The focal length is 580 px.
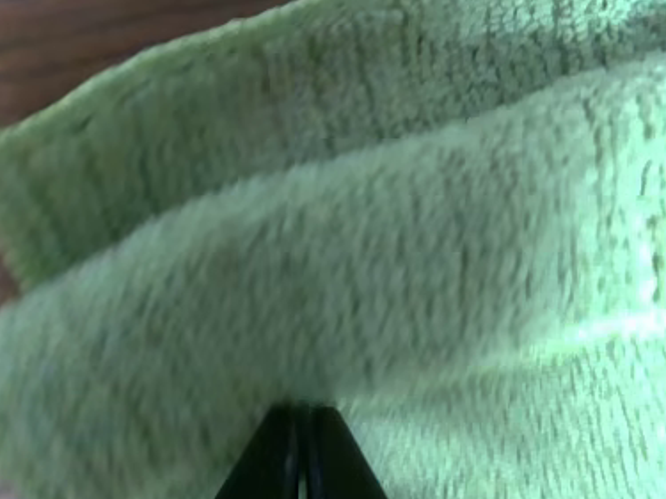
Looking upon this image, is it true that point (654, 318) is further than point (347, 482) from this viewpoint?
Yes

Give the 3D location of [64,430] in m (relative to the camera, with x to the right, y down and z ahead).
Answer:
(-0.038, 0.026, 0.080)

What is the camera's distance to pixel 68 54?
0.291ft

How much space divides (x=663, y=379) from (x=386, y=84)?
6.5 cm

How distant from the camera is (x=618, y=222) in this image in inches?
3.42

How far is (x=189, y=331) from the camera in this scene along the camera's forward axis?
0.268ft

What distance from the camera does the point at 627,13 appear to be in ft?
0.295

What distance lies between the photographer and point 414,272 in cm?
8.4

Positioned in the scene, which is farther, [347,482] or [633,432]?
[633,432]

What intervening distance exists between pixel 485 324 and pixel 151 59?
0.206ft

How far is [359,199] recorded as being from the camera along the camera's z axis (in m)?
0.082

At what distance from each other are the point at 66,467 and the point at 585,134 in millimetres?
89

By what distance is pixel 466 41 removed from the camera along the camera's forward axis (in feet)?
0.291

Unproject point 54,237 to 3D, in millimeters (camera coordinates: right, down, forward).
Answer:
(-42, -2, 84)

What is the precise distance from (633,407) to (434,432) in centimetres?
3.3

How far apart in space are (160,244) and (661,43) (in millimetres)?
82

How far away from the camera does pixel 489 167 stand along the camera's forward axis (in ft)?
0.274

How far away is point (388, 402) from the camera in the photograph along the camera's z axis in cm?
9.1

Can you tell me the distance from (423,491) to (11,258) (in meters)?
0.074

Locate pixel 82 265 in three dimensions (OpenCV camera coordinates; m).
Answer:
(-0.038, 0.002, 0.085)
